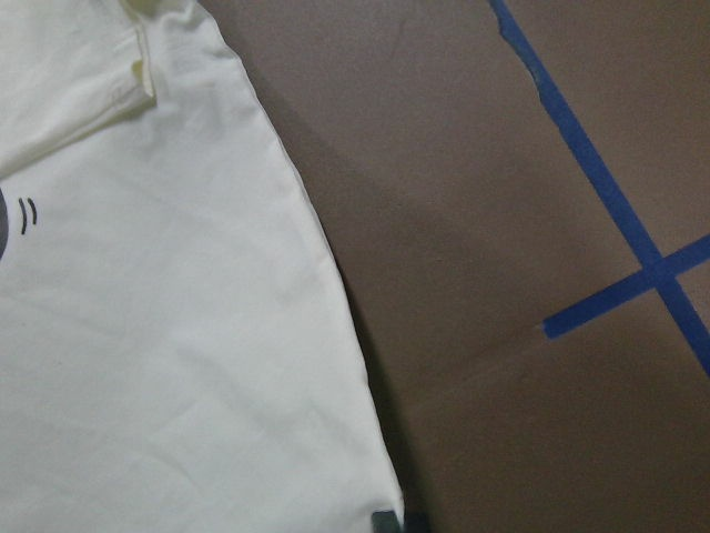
[INFO] which farther the surface at x=686, y=150 vs the surface at x=184, y=352: the surface at x=184, y=352
[INFO] straight-line distance the surface at x=160, y=483 to the surface at x=563, y=287: 0.231 meters
[INFO] estimated depth of the surface at x=383, y=202: 0.267 meters
[INFO] depth to the surface at x=19, y=428: 0.291 meters
